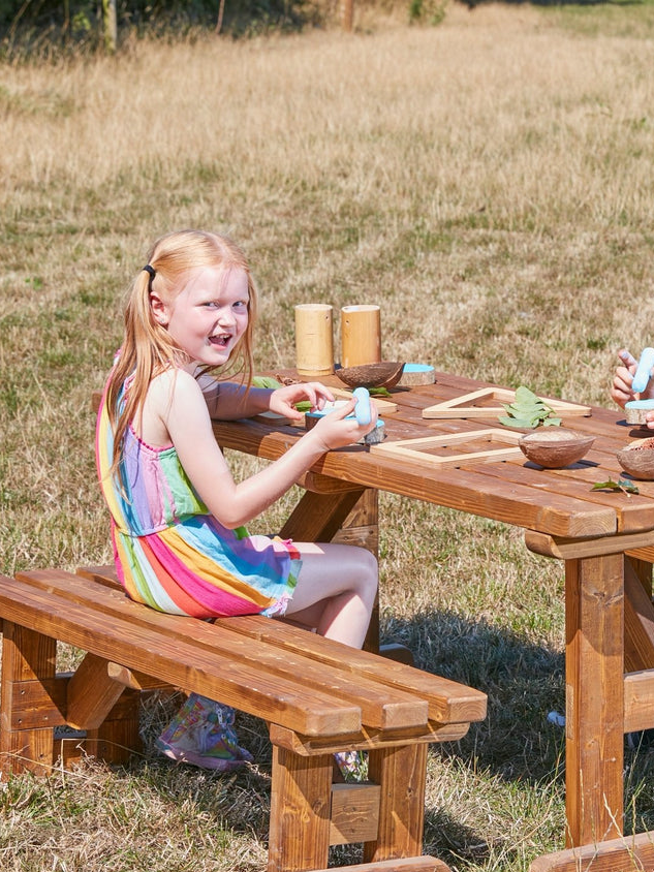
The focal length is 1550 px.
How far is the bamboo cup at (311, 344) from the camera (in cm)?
435.9
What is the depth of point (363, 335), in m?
4.387
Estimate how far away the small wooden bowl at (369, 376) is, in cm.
414.1
